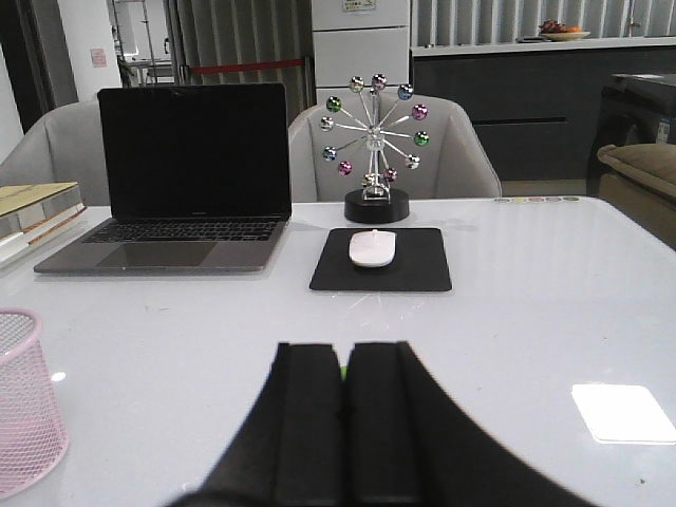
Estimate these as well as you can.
> closest to cam between the point at 412,424 and the point at 300,176?
Weighing the point at 412,424 against the point at 300,176 for camera distance, the nearer is the point at 412,424.
> Is the distance from the camera to the point at 185,420 smaller than the distance from the camera to the point at 123,221? Reply YES or NO.
YES
> How far away from the viewer does the point at 81,256 sit?
Relative to the camera, the point at 81,256 sits at a depth of 27.8 inches.
> Tell me the distance from the viewpoint to the point at 167,213.
The camera is separated from the point at 167,213 by 33.6 inches.
> Report the depth value at the point at 635,267.
Along the camera's viewing axis, the point at 635,267 is 24.3 inches out.
